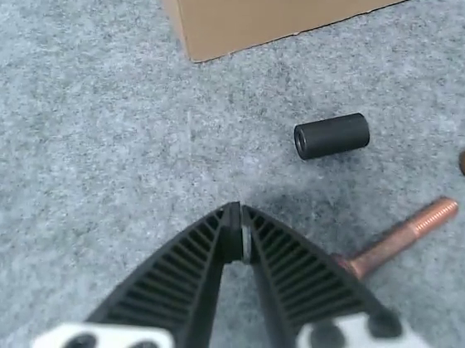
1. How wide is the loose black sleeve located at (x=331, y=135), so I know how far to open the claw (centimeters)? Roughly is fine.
That'd be about 2 cm.
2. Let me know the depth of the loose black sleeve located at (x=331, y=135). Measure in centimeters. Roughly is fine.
Approximately 18 cm.
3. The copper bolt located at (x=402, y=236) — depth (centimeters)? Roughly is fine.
The copper bolt located at (x=402, y=236) sits about 17 cm away.
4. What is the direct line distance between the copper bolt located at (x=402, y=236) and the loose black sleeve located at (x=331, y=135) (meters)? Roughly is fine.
Just about 0.06 m.
